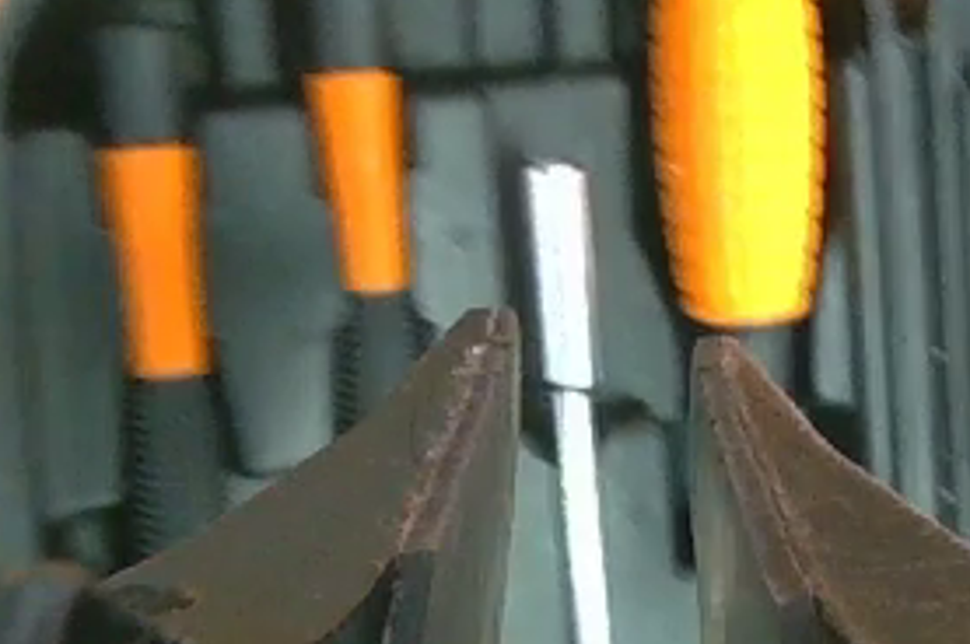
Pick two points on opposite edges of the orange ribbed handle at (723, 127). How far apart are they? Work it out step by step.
True span ~ 2.7 cm
Opposite edges: (656, 127), (824, 127)
Apparent span = 824 - 656 = 168 px
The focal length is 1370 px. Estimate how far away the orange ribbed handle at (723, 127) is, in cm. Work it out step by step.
Distance from the camera = focal length * true span / apparent span = 1370 * 2.7 / 168 = 22.0 cm
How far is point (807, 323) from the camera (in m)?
0.23
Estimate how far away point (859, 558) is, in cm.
8.5
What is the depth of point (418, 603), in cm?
7.9
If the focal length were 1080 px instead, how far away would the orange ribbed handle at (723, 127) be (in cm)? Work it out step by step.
Distance from the camera = focal length * true span / apparent span = 1080 * 2.7 / 168 = 17.4 cm
